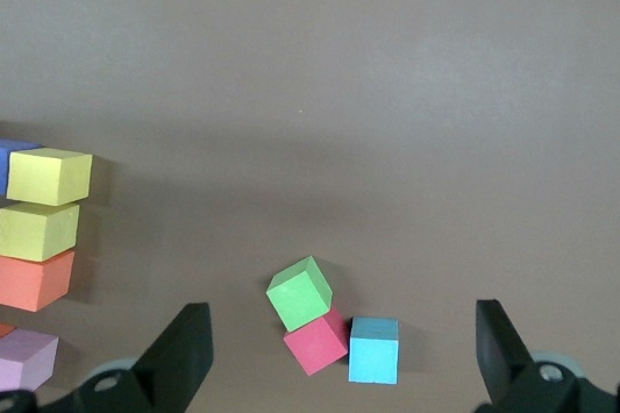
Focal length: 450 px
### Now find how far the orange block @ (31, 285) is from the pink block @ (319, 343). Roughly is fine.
about 37cm

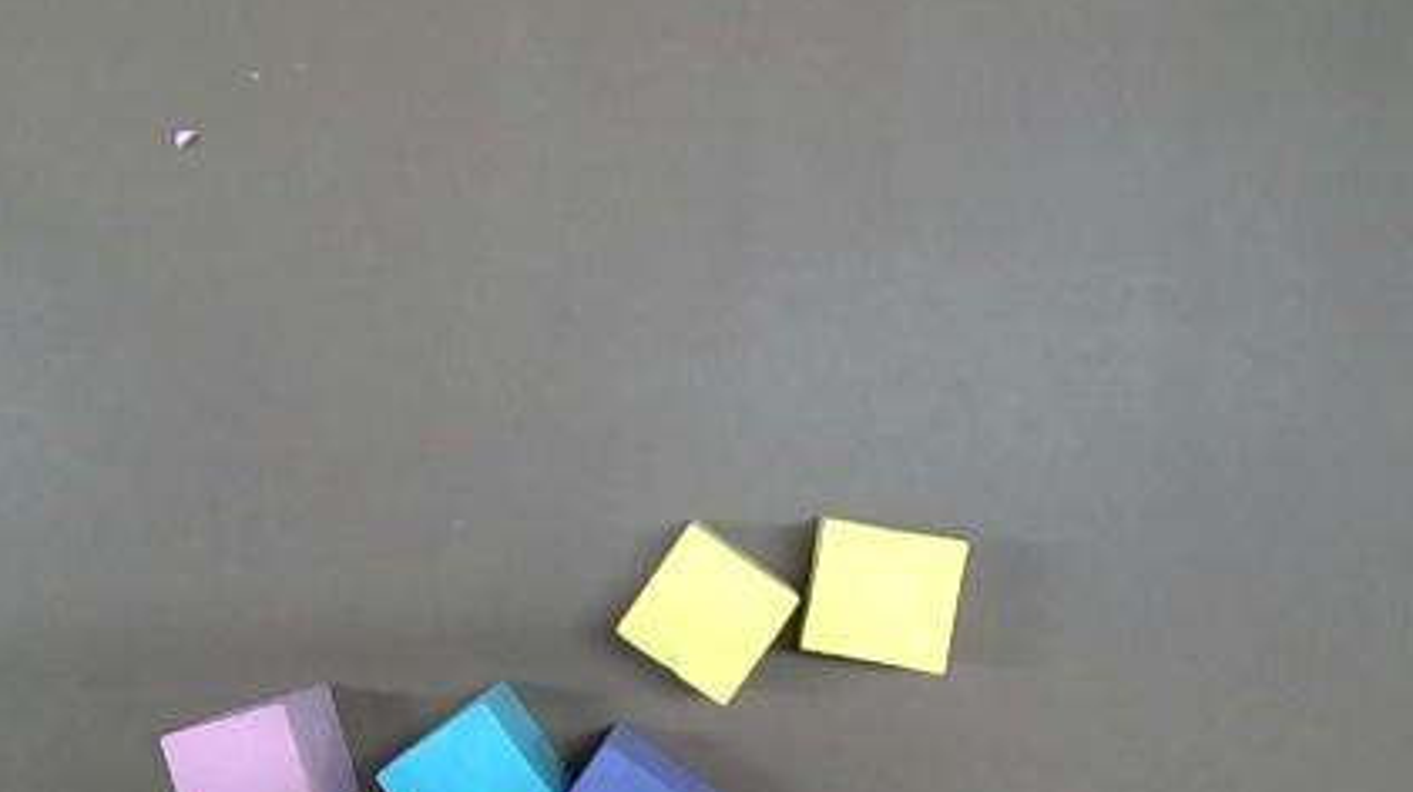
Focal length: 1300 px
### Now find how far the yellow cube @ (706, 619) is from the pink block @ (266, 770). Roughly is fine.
about 21cm

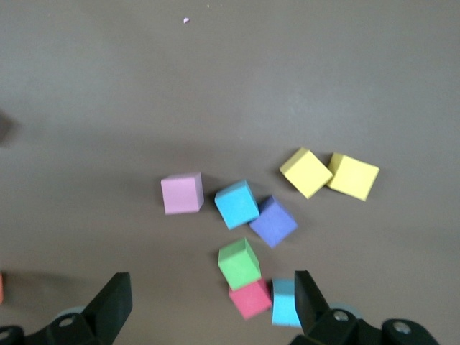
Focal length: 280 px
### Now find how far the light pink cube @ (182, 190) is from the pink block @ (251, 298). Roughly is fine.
about 24cm

